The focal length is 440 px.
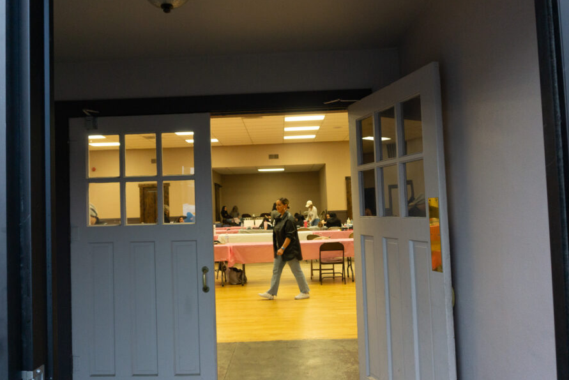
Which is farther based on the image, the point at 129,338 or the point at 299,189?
the point at 299,189

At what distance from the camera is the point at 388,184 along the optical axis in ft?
9.99

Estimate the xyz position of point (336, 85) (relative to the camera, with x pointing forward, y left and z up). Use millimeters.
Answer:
(3575, -421, 856)

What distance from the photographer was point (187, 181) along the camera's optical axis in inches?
136

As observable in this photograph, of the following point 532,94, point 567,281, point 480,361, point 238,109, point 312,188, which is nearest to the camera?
point 567,281

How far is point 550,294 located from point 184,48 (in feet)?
9.43

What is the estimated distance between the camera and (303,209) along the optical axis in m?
18.9

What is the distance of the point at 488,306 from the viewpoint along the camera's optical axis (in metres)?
2.23

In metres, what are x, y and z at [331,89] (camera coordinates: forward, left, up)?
(3.57, -0.38, 0.82)

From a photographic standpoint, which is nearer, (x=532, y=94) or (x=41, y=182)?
(x=41, y=182)

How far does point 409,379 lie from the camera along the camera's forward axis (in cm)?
274

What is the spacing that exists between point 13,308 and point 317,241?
7982 millimetres

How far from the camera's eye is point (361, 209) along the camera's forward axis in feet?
11.1

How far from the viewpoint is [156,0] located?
2.12 meters

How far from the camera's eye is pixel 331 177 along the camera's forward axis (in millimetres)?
14374

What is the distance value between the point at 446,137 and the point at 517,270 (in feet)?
3.30

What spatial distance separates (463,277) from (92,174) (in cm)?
284

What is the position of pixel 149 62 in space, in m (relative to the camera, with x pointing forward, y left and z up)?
(3.57, 1.11, 1.05)

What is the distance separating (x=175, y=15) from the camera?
2781 millimetres

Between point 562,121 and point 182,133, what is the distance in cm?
292

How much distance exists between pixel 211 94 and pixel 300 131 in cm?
824

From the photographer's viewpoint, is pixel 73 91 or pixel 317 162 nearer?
pixel 73 91

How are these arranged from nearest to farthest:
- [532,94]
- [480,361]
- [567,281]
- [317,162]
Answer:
[567,281] < [532,94] < [480,361] < [317,162]
